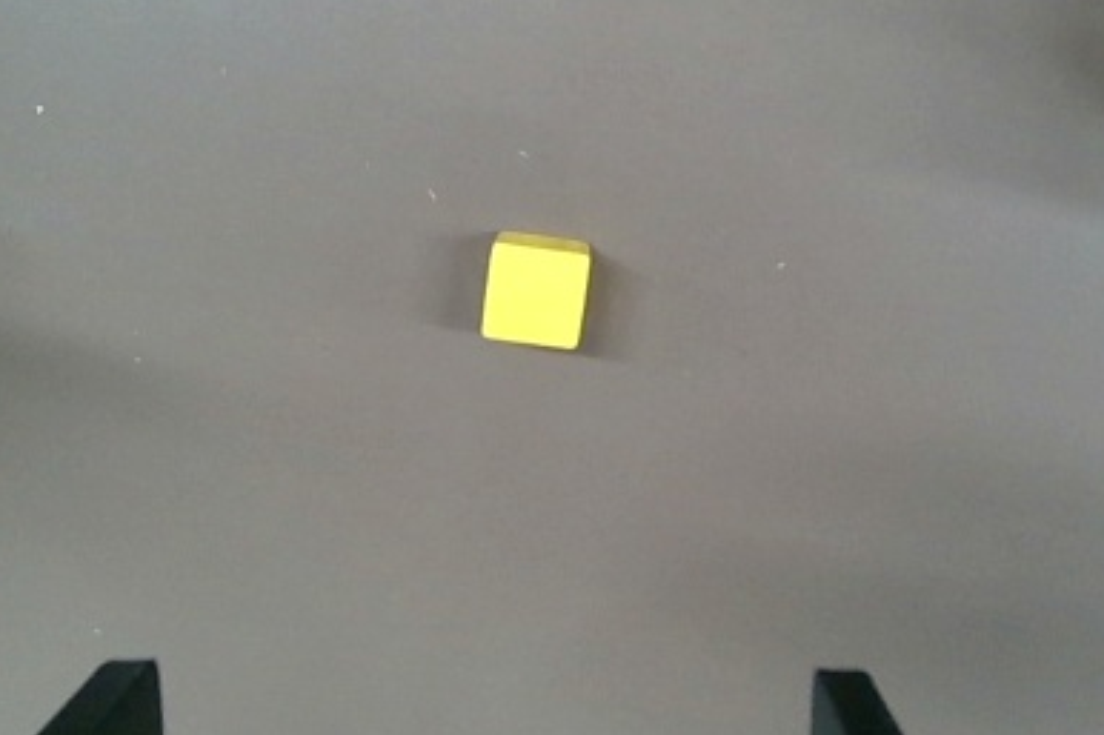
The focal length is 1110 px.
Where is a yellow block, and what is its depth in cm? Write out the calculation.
Location: (536, 304)
Edges: (528, 345), (544, 237)
Apparent size = sqrt((544 - 528)**2 + (345 - 237)**2) = 109 px
Real size ~ 5.5 cm
Depth = focal length * real size / apparent size = 1110 * 5.5 / 109 = 56.0 cm
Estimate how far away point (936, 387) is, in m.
0.609
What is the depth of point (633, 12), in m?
0.577
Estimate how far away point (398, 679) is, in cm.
65.8
